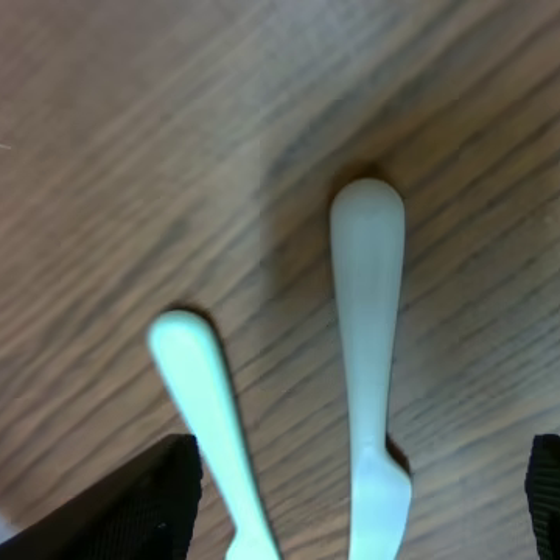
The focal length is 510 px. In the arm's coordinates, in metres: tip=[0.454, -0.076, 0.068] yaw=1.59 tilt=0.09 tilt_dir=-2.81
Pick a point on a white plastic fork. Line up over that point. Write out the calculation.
White plastic fork: at (184, 344)
Where the gripper would land: (362, 309)
Offset right in the image ≈ -0.060 m
Offset up in the image ≈ -0.014 m
Image right, in the arm's axes = (cos(yaw), sin(yaw)) = (cos(1.59), sin(1.59)) = (-0.019, 1.000)
Image up, in the arm's axes = (-sin(yaw), cos(yaw)) = (-1.000, -0.019)
Move = offset right · image right + offset up · image up = -0.060 · (-0.019, 1.000) + (-0.014) · (-1.000, -0.019) = (0.015, -0.060) m
New position = tip + move = (0.454, -0.076) + (0.015, -0.060) = (0.469, -0.136) m
Length of the move = √(0.015² + (-0.060)²) = 0.062 m
Lined up before the move (within 0.02 m)? 0.062 ≥ 0.02, so no
